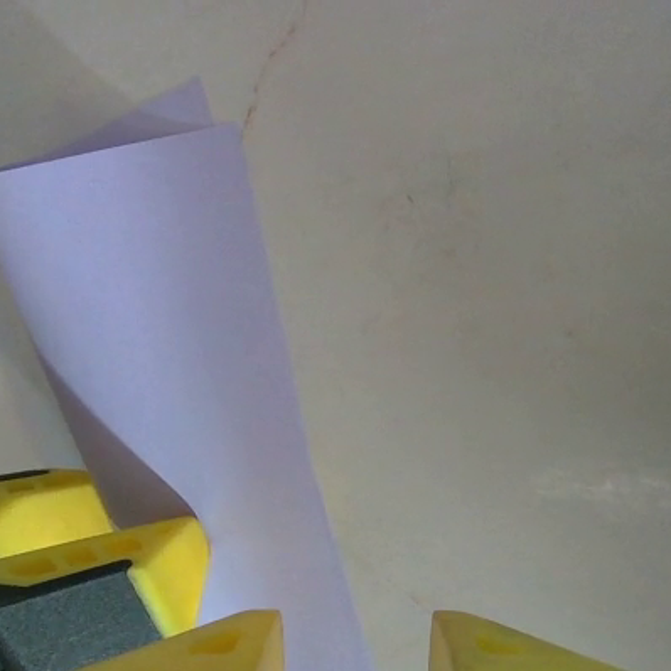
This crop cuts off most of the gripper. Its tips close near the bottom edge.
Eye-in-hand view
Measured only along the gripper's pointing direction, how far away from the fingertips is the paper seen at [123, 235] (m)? 0.112 m.
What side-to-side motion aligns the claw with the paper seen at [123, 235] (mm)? Left: 63 mm.
